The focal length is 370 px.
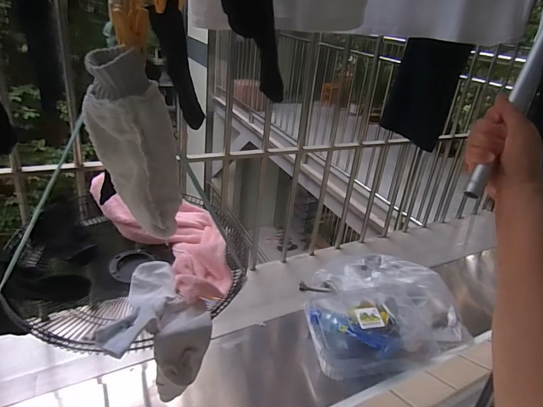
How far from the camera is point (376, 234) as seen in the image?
143.9 cm

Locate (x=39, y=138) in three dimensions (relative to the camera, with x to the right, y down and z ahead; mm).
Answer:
(-492, -140, 793)

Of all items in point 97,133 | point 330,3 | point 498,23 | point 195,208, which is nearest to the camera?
point 97,133

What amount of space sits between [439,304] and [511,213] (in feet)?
2.503

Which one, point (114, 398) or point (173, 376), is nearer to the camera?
point (173, 376)

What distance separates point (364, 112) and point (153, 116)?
3.008 ft

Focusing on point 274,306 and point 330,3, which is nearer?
point 330,3

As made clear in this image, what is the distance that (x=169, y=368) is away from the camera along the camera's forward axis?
0.551 m

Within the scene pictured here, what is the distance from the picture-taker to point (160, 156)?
0.372 metres

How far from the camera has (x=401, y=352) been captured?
921 millimetres

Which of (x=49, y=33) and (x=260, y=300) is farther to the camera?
(x=260, y=300)

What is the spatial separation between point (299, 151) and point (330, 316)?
46.3 cm

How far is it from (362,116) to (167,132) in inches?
35.56

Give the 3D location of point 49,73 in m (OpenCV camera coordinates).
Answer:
(-0.396, -0.234, 0.653)

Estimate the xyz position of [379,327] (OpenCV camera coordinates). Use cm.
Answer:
(26.4, 29.8, 92.4)

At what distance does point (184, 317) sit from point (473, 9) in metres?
0.721

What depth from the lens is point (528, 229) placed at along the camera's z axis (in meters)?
0.363

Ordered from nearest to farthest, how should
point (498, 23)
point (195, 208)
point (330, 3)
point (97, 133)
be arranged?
point (97, 133) → point (330, 3) → point (498, 23) → point (195, 208)

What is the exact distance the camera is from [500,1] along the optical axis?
592 mm

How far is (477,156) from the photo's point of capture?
0.400 metres

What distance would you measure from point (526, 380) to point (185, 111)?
67.6 cm

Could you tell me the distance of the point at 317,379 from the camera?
927mm

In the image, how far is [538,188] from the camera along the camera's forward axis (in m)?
0.370
